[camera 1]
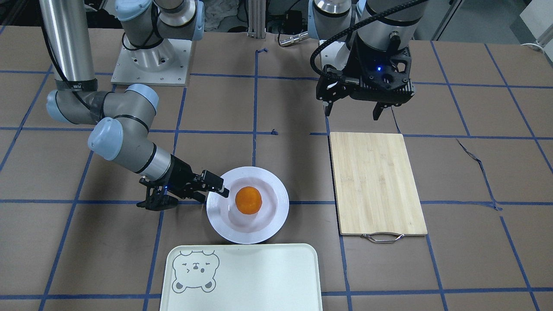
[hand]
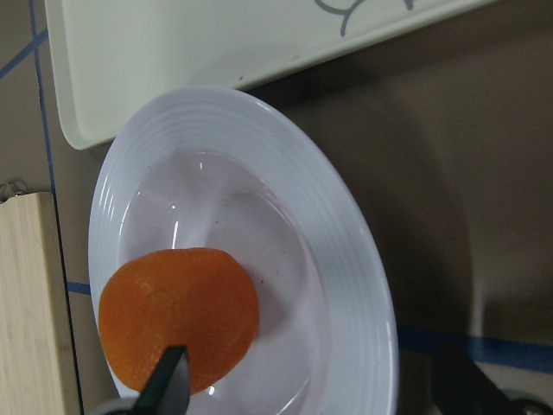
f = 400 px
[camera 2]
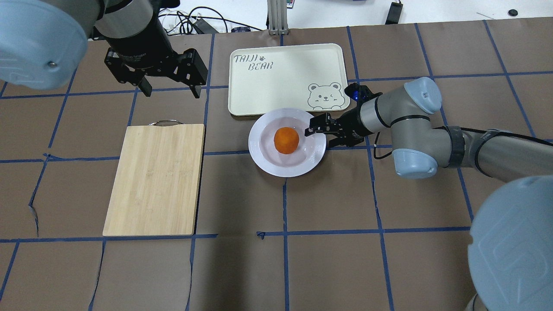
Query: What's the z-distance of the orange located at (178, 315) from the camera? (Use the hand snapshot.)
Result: 16.9 cm
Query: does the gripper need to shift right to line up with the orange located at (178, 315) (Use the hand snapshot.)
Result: no
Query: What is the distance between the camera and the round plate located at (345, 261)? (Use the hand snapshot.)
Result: 14.9 cm
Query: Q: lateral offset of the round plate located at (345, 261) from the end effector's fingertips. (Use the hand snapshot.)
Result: 1.3 cm right
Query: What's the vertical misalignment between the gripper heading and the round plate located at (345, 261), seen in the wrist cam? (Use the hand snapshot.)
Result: 3.9 cm up
